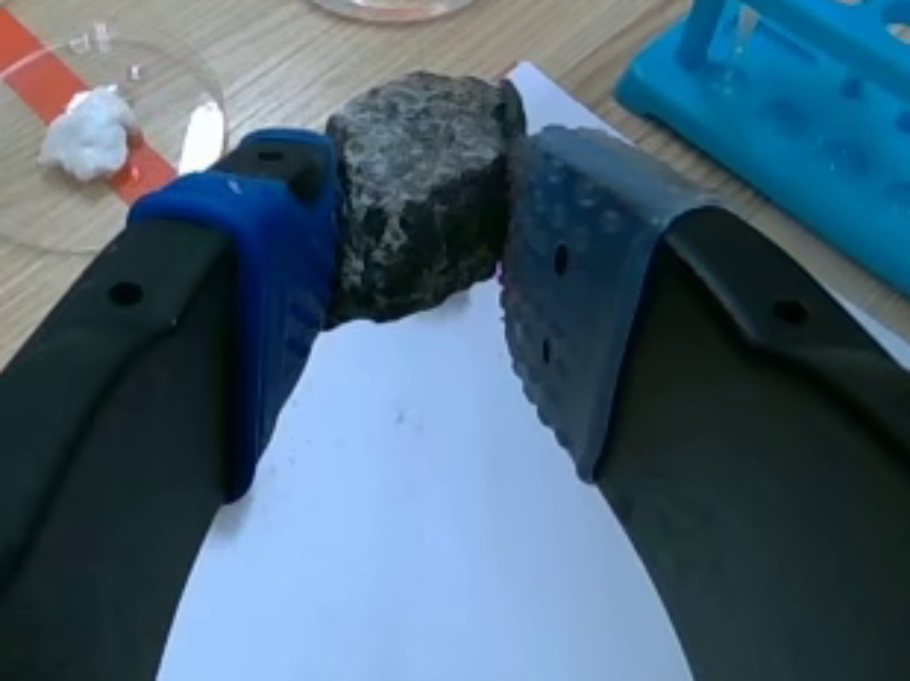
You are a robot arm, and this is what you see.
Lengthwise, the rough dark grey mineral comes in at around 3.0 centimeters.
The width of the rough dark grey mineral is 2.1 centimeters.
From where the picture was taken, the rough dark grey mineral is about 14.5 centimeters away.
